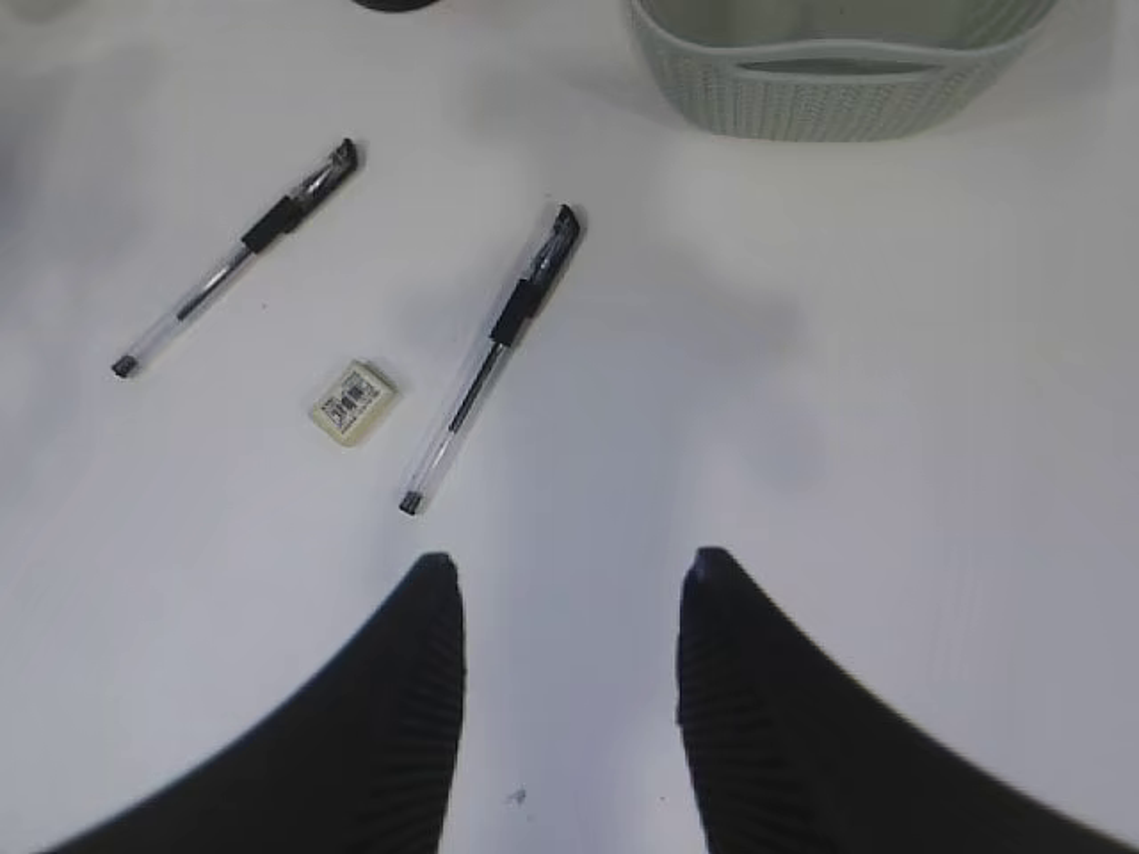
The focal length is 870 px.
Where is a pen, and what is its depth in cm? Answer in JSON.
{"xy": [290, 212], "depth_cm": 40.1}
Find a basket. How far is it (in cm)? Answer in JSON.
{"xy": [760, 70], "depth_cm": 30.4}
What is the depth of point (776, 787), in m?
0.072
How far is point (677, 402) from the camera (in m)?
0.368
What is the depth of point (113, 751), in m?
0.375
